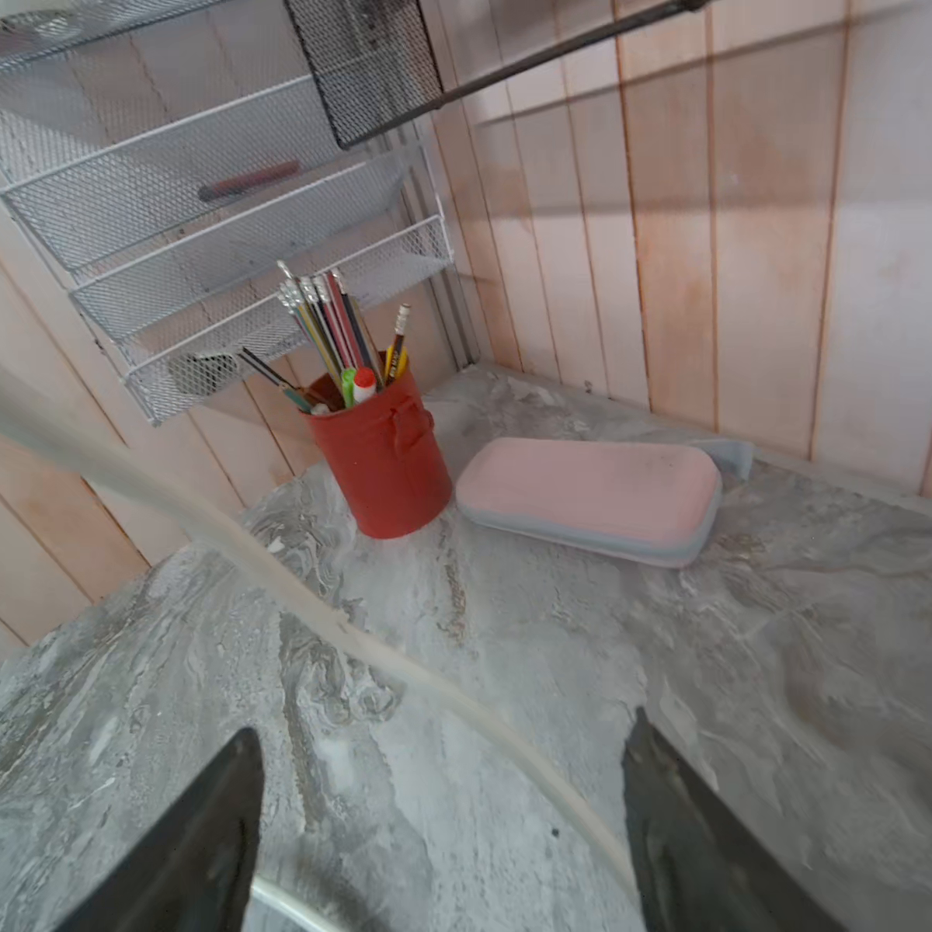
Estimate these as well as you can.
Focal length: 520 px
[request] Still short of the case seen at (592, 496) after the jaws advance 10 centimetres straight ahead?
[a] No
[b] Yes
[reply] b
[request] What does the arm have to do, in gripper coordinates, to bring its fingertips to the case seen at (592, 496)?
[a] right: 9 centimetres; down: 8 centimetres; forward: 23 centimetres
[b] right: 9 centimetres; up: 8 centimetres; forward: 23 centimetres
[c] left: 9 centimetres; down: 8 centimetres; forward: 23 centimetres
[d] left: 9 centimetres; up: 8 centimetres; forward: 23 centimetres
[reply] a
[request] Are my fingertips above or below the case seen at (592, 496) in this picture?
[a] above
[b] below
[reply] b
